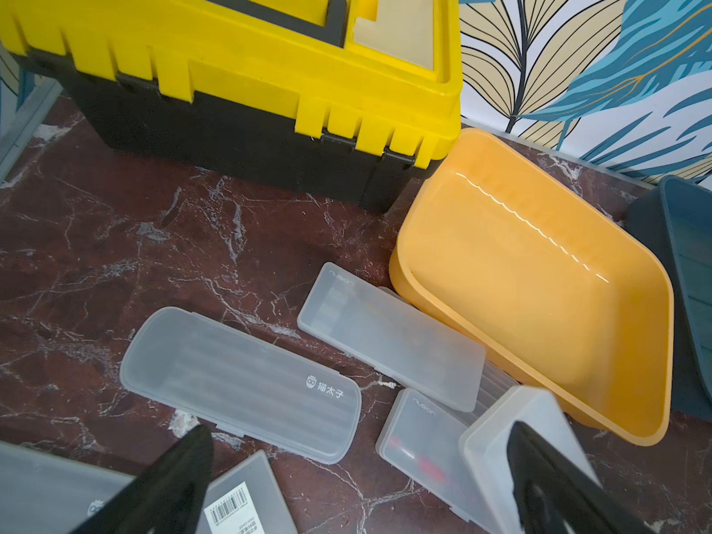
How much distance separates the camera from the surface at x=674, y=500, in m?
About 0.374 meters.
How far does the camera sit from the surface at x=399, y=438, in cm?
The camera is 29.2 centimeters from the surface at x=399, y=438.
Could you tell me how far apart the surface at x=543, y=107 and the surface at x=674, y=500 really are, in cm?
Around 55.2 centimeters.
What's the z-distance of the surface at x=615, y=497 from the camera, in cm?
35.5 centimeters or so.
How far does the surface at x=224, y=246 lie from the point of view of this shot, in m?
Depth: 0.332 meters.
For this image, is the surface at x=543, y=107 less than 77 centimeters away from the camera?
Yes.
